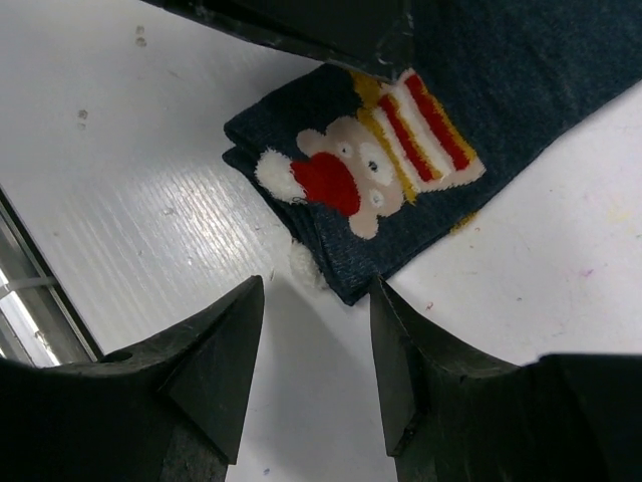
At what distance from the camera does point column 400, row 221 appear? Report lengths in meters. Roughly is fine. Point column 400, row 221 sits about 0.15 m away.
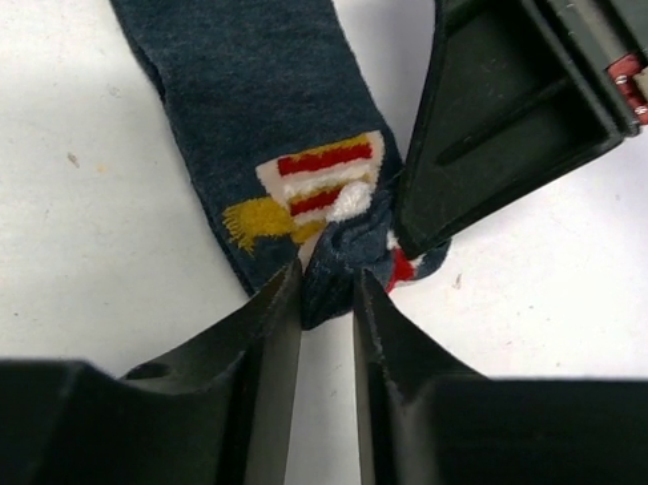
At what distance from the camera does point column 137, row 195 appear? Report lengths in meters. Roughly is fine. Point column 137, row 195 sits about 0.16 m away.
